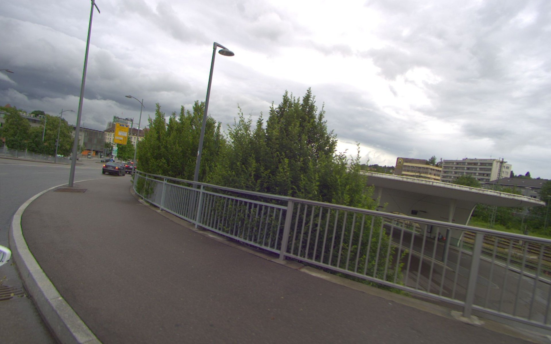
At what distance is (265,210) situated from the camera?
16.9 feet

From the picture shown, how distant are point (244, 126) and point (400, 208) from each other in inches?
2039

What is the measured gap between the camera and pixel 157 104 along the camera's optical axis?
1019cm

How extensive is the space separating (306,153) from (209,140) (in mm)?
5652

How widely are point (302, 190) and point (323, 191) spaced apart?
1.89 ft

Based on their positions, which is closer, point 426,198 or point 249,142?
point 249,142

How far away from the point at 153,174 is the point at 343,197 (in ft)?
22.0

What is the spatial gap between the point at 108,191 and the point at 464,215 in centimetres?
4403

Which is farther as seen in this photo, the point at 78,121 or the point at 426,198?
the point at 426,198

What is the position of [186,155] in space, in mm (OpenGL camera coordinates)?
(-3020, 784, -9485)

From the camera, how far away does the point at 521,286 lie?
2580cm

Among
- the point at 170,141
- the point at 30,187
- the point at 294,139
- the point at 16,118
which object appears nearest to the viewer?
the point at 294,139

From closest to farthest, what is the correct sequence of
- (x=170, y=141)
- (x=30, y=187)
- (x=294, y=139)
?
(x=294, y=139), (x=170, y=141), (x=30, y=187)

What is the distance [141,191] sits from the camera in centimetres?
1076

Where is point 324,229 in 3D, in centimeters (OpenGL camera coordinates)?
(82, -83, -488)

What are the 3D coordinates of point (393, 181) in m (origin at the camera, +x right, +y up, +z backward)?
(9.35, -0.16, -22.74)

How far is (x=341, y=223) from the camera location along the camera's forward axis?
4.68 m

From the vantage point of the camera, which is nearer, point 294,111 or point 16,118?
point 294,111

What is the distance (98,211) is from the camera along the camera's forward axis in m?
7.17

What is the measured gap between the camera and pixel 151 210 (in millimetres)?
8308

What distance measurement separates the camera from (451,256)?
3368cm

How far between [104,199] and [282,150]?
286 inches

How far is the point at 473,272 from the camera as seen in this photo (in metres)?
27.5
